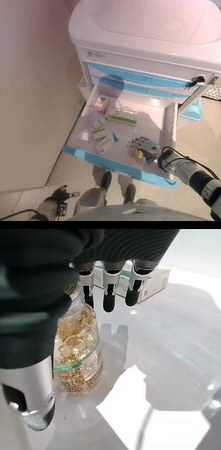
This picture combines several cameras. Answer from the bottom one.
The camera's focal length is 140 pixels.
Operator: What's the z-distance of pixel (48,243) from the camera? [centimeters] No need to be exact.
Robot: 4
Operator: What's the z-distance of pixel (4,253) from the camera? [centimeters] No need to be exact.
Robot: 4
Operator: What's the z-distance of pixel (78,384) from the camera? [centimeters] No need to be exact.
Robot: 12
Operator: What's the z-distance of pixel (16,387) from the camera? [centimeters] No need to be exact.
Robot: 6
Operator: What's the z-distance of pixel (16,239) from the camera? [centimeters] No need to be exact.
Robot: 4
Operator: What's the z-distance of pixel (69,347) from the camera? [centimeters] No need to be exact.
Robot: 10
